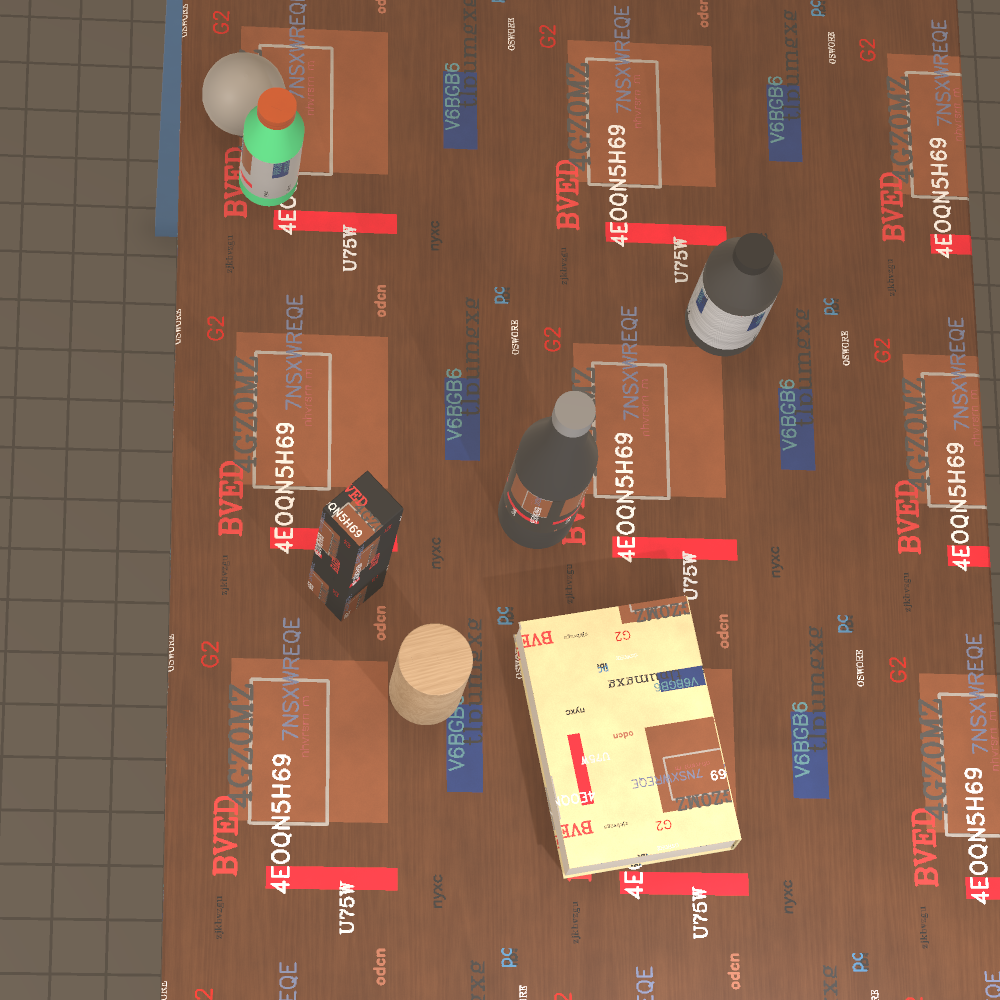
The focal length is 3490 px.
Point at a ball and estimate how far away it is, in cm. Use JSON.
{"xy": [237, 88], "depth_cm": 275.9}
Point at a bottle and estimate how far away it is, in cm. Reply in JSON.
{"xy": [734, 295], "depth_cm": 270.1}
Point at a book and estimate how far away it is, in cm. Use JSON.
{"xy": [626, 736], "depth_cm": 265.3}
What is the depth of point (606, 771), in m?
2.642
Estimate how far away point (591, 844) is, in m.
2.623
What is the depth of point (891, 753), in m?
2.709
